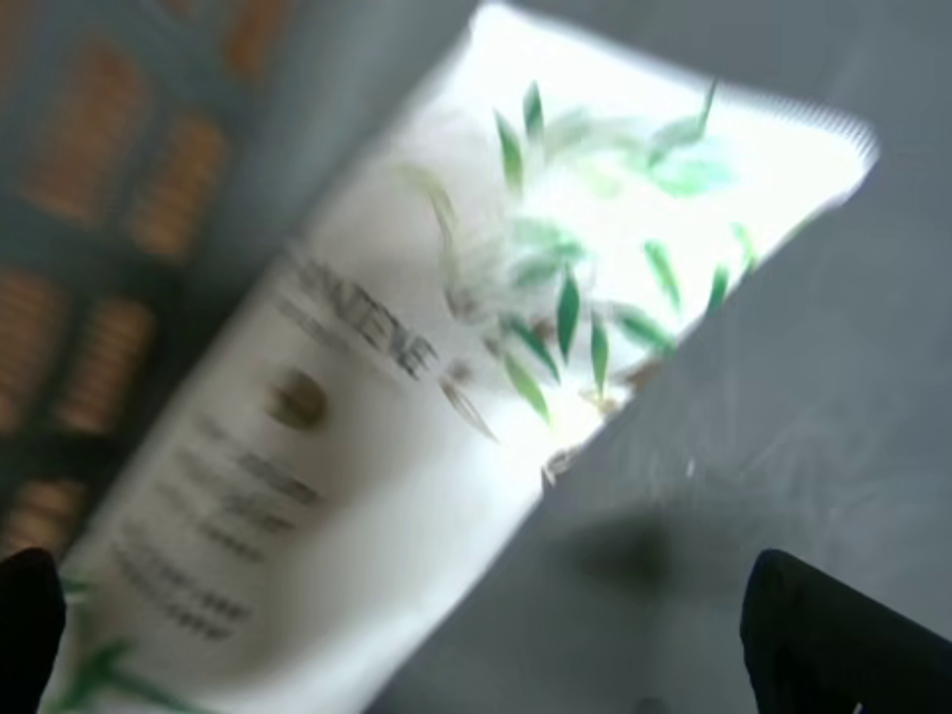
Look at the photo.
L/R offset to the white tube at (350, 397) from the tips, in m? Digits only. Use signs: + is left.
0.006
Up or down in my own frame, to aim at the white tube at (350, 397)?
up
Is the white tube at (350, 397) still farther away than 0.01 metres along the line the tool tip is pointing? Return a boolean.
true
